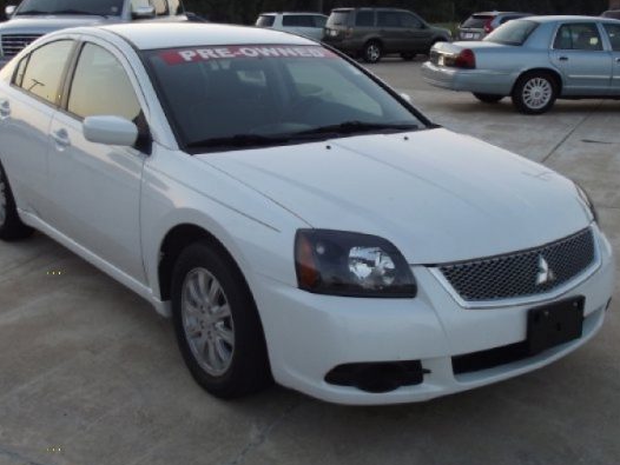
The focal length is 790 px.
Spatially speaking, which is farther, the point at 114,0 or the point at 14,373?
the point at 114,0

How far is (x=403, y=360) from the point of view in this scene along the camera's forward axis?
297 cm

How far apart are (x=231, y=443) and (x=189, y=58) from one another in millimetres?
2044

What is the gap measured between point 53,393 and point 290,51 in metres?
2.29

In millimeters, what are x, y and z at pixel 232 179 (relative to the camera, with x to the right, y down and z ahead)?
(-329, -226, 3365)

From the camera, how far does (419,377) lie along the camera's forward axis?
9.94 ft

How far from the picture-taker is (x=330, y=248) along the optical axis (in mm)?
3005

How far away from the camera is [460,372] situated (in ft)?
10.2

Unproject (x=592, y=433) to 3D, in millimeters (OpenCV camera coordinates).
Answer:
(1161, 829, 3335)

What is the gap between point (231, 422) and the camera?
3.36 metres

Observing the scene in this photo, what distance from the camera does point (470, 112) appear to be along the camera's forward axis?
12.7 metres

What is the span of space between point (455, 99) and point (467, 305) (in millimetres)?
12101

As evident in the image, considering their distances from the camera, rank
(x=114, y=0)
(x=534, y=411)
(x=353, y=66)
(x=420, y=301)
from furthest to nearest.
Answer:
(x=114, y=0) → (x=353, y=66) → (x=534, y=411) → (x=420, y=301)

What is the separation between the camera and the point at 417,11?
75.8 m

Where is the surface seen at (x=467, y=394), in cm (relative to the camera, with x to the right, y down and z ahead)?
(71, 73, 363)

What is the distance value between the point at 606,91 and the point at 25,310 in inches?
415

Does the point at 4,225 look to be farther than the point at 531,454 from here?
Yes

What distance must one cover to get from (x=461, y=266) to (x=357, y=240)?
1.33 feet

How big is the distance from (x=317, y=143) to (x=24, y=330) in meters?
1.88

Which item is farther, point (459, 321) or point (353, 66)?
point (353, 66)

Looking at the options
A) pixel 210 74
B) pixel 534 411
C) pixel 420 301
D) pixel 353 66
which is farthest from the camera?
pixel 353 66

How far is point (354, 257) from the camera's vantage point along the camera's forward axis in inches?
118

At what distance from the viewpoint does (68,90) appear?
4.56m
